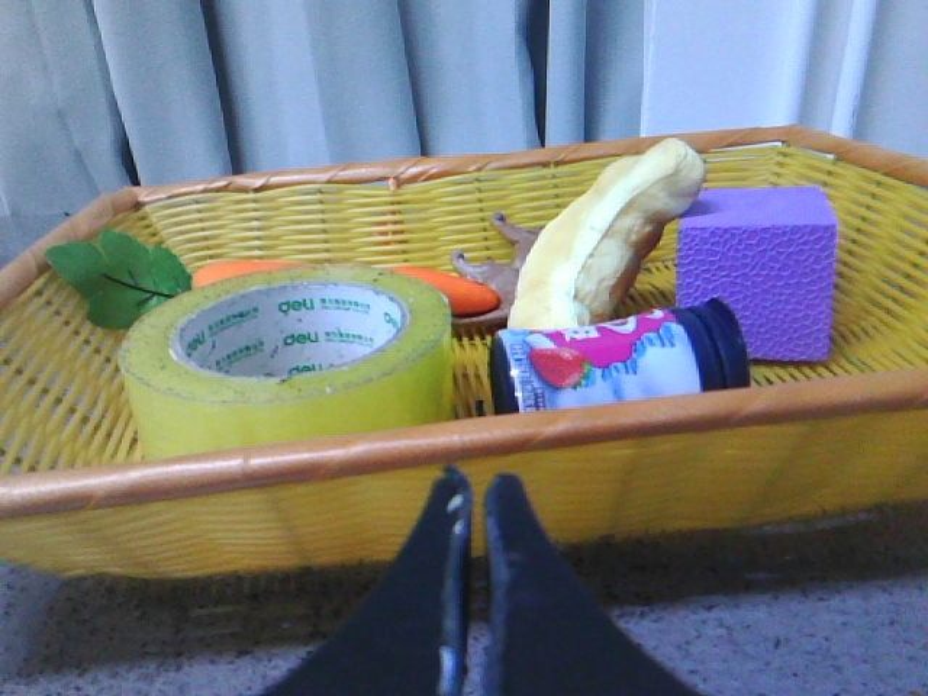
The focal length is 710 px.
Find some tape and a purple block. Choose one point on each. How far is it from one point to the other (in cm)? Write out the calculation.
Tape: at (290, 361), depth ≈ 29.5 cm
Purple block: at (759, 268), depth ≈ 28.7 cm
Offset in the image plane ≈ 19.5 cm
Depth offset = 29.5 - 28.7 = 0.8 cm
Total distance = √(offset in the image plane² + depth offset²) = √(19.5² + 0.8²) = 19.5 cm
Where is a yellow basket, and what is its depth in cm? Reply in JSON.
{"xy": [435, 448], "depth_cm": 15.7}
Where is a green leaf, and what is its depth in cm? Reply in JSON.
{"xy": [119, 276], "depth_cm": 32.1}
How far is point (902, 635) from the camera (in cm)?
18.9
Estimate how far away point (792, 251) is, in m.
0.28
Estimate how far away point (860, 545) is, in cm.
21.8
